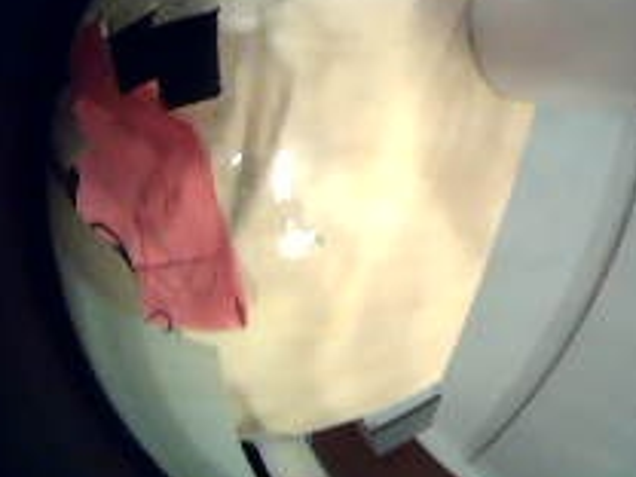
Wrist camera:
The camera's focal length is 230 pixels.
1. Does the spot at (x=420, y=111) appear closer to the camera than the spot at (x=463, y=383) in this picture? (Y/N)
Y
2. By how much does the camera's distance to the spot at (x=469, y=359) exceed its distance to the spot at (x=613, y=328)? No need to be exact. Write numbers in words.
Fifty-nine centimetres
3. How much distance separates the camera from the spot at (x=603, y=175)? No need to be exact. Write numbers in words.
Twenty-five centimetres
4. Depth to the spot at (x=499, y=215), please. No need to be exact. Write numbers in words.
Twenty-five centimetres
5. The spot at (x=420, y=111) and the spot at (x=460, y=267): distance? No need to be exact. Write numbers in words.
Twenty-two centimetres
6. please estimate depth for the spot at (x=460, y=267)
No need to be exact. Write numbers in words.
Twenty-eight centimetres
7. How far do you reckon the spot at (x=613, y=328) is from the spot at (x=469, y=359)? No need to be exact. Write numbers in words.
Sixty-five centimetres
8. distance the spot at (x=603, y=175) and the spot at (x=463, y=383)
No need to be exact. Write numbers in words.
One hundred twelve centimetres
